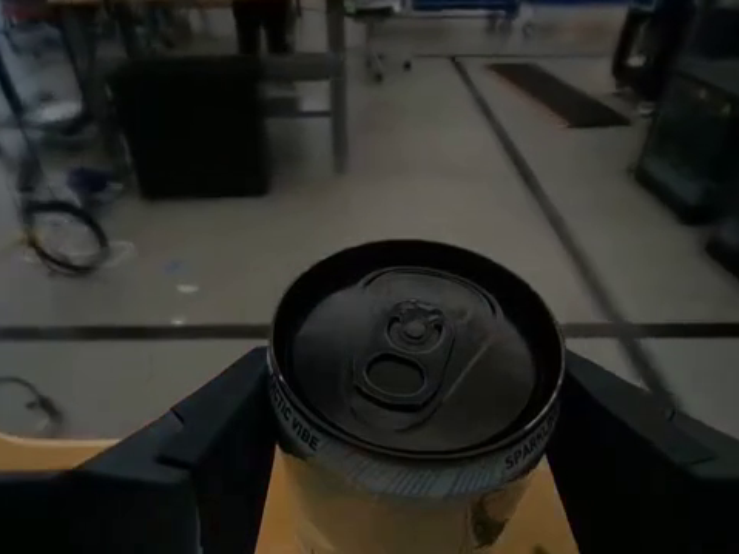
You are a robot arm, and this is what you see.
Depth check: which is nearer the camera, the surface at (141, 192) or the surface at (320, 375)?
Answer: The surface at (320, 375)
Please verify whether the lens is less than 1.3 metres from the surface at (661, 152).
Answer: No
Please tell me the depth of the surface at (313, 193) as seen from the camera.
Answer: 2.41 metres
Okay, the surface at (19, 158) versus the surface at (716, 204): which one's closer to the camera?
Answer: The surface at (716, 204)
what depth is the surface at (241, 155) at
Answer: 2.25 metres
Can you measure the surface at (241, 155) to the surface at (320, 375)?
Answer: 2.30 metres
